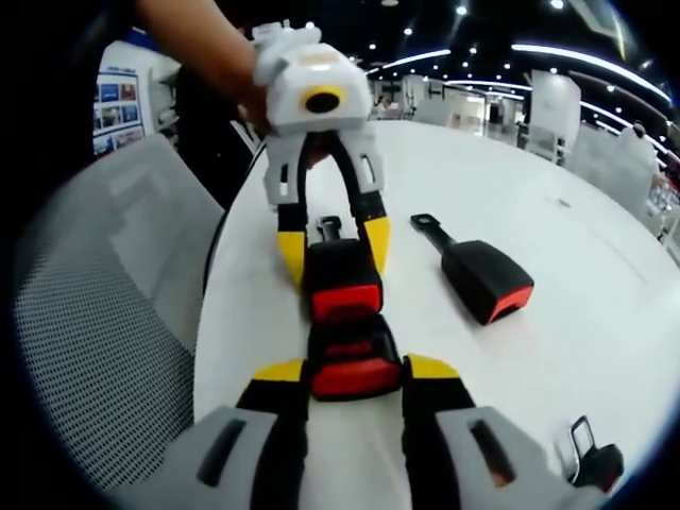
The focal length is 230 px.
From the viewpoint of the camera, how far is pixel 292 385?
78 millimetres

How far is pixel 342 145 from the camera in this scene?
0.16m

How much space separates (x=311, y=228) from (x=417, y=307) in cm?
15.6

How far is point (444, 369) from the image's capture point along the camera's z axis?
85mm

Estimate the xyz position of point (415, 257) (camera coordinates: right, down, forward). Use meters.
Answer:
(0.063, -0.002, 0.201)

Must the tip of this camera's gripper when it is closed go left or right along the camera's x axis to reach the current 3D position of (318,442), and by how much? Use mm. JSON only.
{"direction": "left", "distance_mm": 20}

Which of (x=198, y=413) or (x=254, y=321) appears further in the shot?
(x=254, y=321)

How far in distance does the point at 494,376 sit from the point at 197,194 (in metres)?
0.41

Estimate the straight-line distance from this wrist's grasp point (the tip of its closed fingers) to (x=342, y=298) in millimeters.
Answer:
41

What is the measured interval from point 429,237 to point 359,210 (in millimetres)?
91

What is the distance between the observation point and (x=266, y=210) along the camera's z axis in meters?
0.32

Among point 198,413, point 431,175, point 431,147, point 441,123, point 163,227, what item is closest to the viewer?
point 198,413

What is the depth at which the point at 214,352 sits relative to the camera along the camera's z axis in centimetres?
13.8

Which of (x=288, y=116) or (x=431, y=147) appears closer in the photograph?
(x=288, y=116)

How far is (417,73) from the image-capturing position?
435.4 centimetres

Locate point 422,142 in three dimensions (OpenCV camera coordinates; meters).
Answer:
(0.254, -0.401, 0.662)

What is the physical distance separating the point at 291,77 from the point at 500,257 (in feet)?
0.64

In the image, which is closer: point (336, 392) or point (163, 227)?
point (336, 392)

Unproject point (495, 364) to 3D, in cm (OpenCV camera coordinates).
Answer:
(9.6, 6.8, 11.1)

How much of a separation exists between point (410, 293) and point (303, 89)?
16.4cm

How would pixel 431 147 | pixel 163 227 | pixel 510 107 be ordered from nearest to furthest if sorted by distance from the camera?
pixel 163 227 < pixel 431 147 < pixel 510 107

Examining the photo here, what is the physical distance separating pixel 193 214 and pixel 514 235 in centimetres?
42.8

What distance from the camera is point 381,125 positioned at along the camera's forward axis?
3.659ft

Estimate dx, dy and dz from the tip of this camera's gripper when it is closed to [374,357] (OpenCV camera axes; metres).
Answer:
(0.009, -0.014, -0.022)

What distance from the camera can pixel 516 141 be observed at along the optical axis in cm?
348.3

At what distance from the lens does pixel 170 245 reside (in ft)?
0.68

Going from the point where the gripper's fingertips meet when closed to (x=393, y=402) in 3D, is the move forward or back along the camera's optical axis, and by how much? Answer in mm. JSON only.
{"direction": "back", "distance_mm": 19}
